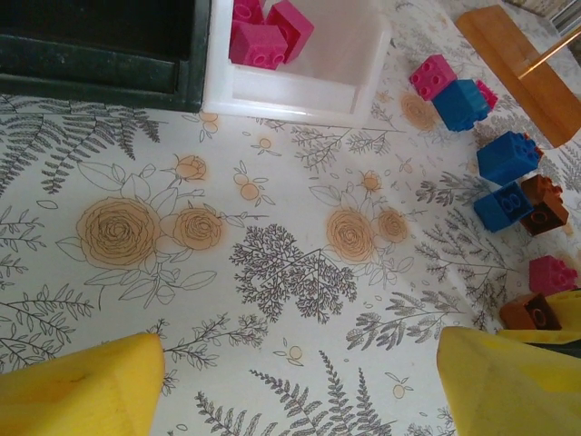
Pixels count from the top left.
**Where, right or left, would the blue lego near <460, 104> be in a left-right mirrored copy of the picture?**
left

**If the pink lego near <434, 74> had been mistakenly moved to exactly where the pink brick near <551, 277> is, which way would it need to go back in the image, right or left?**
left

**If I flick the blue lego near <460, 104> sideways toward whichever left-or-right border of the image is farthest, does it go right or left?**
left

**With a dark bar growing down from the image's top, would the pink brick near <551, 277> stay uncovered longer than the pink lego near <434, 74>?**
yes

**Which one, the pink brick near <551, 277> or the pink lego near <434, 74>, is not the leftmost of the two?**
the pink brick

